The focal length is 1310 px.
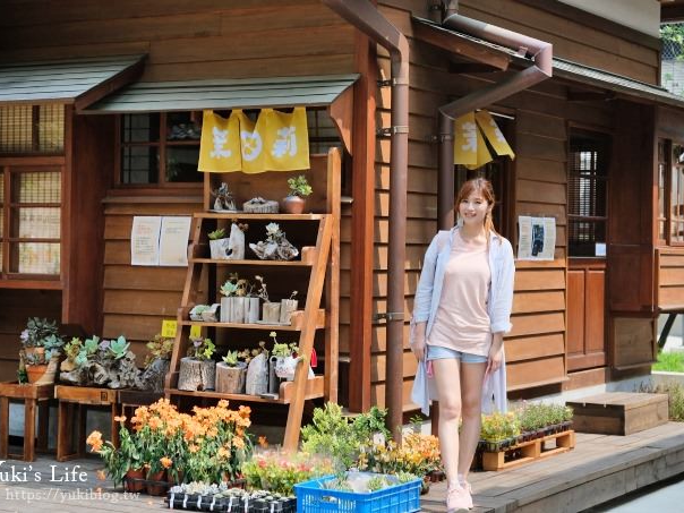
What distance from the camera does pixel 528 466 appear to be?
1022cm

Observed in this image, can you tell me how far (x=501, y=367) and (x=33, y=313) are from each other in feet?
15.1

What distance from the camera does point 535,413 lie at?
1068 cm

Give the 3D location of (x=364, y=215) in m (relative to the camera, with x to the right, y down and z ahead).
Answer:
(0.16, -0.30, 9.59)

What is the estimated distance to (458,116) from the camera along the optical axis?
10287 mm

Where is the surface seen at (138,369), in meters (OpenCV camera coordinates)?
(-1.54, 0.86, 9.94)

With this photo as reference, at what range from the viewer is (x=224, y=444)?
8494 mm

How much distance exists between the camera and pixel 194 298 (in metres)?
9.67

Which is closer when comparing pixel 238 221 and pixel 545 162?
pixel 238 221

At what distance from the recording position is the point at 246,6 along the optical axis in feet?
33.2

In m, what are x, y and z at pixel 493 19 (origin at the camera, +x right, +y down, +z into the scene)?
(1.34, -2.10, 11.62)

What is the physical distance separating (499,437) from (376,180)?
218 cm

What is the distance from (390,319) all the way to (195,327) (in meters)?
1.49

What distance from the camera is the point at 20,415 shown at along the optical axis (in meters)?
10.9

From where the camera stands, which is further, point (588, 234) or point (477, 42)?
point (588, 234)

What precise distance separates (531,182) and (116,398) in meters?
4.62

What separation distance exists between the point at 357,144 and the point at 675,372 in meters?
8.68

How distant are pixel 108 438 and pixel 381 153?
312 centimetres

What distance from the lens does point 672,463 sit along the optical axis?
11.3 m

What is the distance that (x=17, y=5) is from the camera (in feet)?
36.7
